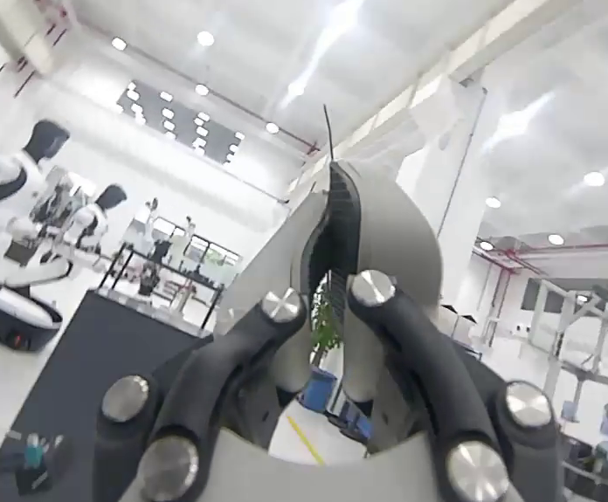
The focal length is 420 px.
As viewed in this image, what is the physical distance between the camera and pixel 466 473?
0.060 meters

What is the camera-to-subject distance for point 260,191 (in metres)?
6.797

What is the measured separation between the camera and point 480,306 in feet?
19.299

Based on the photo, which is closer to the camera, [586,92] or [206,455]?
[206,455]

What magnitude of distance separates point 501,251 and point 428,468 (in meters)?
6.270

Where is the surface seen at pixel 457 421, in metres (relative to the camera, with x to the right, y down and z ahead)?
(0.024, 0.026, 0.067)

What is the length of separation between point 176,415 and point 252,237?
6583mm

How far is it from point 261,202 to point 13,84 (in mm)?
4029

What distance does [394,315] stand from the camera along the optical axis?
0.084 meters

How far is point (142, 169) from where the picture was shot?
6189 millimetres

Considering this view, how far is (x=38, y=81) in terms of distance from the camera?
5.830 metres

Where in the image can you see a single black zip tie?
(328, 127)

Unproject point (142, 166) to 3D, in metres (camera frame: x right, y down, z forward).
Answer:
(-2.311, -1.269, 6.194)

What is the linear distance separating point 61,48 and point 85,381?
618.7cm

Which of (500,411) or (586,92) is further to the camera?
(586,92)

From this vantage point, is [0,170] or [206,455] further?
[0,170]

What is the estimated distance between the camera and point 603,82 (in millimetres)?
2917

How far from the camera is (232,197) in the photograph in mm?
6628
